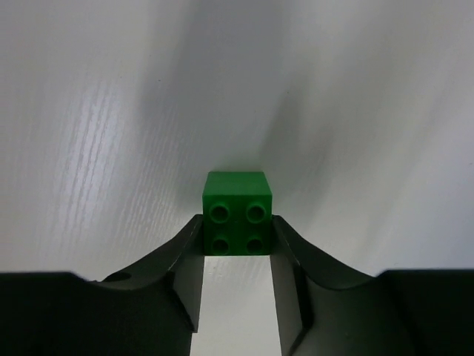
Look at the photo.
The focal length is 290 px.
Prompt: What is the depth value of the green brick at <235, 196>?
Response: 13.1 centimetres

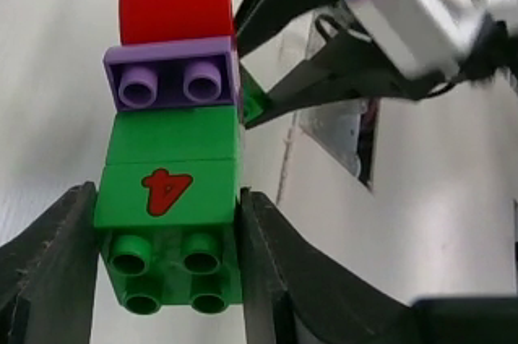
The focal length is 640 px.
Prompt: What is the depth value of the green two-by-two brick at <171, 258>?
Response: 14.3 centimetres

